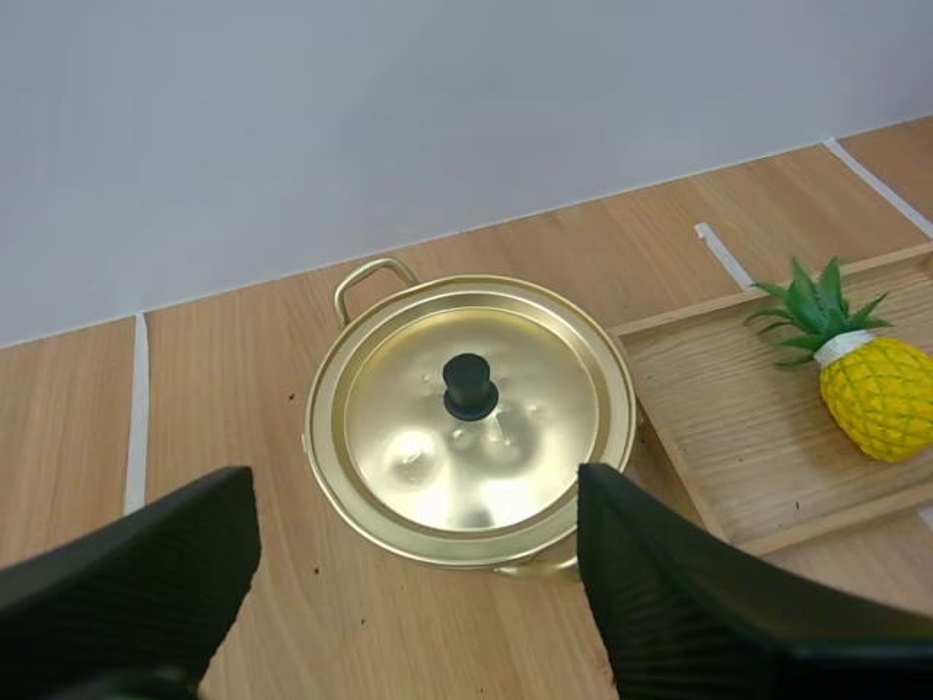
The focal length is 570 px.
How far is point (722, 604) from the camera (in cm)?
6.0
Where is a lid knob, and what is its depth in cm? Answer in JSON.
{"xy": [470, 388], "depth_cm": 27.2}
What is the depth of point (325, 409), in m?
0.300
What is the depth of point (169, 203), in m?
0.383
